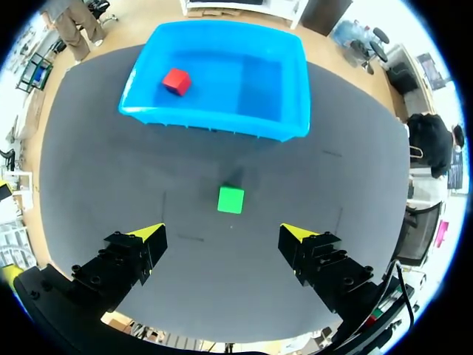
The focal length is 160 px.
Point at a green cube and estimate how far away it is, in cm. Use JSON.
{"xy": [230, 196], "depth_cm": 19.0}
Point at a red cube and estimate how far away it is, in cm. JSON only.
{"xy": [178, 81], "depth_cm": 18.4}
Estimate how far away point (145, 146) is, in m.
0.215
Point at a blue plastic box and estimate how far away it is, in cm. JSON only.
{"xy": [247, 69], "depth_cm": 21.8}
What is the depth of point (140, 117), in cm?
16.9
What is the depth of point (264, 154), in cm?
22.0
